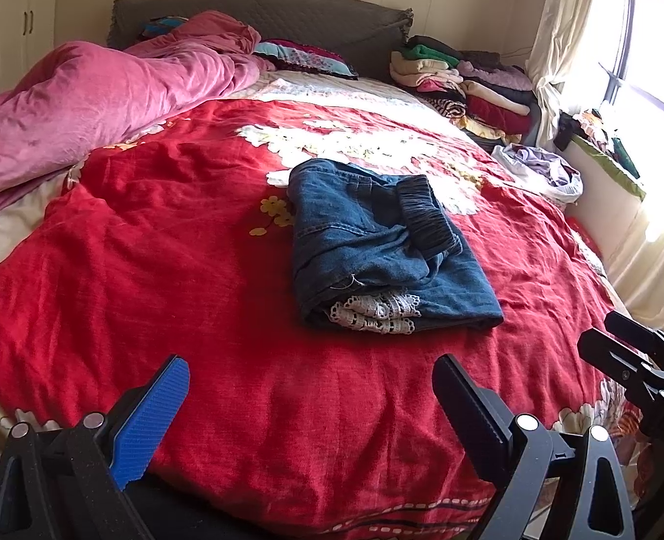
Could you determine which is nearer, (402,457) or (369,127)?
(402,457)

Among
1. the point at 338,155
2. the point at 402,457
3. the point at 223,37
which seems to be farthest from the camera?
the point at 223,37

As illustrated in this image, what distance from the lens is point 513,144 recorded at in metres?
1.566

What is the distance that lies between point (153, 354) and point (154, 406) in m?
0.112

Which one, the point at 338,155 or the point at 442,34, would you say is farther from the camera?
the point at 442,34

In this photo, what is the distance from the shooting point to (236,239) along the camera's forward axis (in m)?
0.264

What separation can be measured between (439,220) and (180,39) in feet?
5.347

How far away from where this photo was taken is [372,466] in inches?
6.43

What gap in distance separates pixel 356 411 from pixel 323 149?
37.0cm

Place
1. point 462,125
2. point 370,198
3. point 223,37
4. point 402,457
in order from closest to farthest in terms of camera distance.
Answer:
point 402,457 → point 370,198 → point 223,37 → point 462,125

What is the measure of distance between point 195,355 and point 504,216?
49.0 centimetres

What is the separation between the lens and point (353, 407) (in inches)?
7.22

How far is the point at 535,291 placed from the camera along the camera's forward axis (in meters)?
0.309

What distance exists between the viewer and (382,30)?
63.01 inches

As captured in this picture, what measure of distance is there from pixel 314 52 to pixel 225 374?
1839mm

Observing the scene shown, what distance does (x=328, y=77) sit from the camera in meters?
1.407

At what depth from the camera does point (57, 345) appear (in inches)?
5.97

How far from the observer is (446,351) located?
0.749 ft

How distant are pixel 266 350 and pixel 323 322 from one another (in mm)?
44

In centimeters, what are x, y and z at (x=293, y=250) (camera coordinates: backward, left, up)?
(-22.5, 2.8, 1.5)

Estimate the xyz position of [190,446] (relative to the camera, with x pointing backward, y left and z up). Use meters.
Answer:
(-0.142, 0.082, -0.105)

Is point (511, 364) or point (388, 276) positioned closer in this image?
point (388, 276)

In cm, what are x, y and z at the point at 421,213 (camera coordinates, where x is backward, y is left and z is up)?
(-24.5, -7.5, 4.8)
